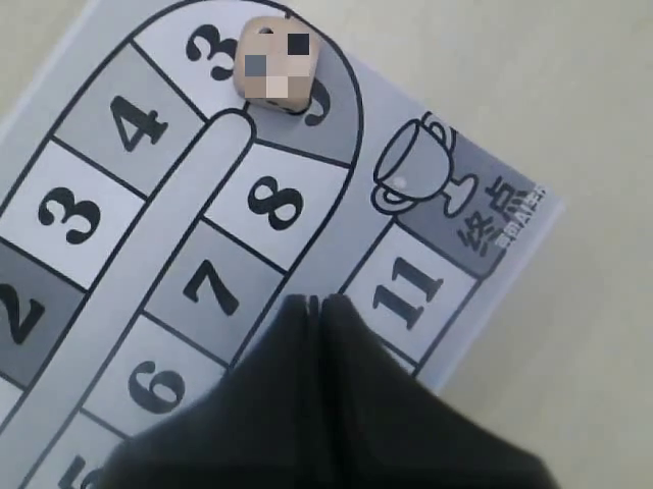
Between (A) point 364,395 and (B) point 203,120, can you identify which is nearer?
(A) point 364,395

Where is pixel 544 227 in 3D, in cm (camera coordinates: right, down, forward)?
(9.5, 0.3, 21.9)

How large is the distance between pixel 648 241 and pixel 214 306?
0.190 m

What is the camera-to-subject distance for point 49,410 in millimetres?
207

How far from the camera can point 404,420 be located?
0.067m

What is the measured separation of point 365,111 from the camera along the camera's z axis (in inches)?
8.42

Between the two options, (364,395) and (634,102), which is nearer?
(364,395)

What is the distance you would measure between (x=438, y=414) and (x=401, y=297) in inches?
5.77

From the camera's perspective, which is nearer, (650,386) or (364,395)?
(364,395)

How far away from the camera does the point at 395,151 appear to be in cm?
21.5

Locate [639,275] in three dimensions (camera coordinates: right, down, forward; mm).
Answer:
(138, 24, 222)

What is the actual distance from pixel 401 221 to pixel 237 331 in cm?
8.4

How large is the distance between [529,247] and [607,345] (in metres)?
0.056

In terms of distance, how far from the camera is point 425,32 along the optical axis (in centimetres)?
21.5

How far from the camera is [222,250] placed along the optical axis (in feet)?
0.692

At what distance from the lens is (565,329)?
220 mm

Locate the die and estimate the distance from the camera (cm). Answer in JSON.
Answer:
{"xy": [272, 63], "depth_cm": 18.3}

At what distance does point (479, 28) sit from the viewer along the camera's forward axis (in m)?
0.216
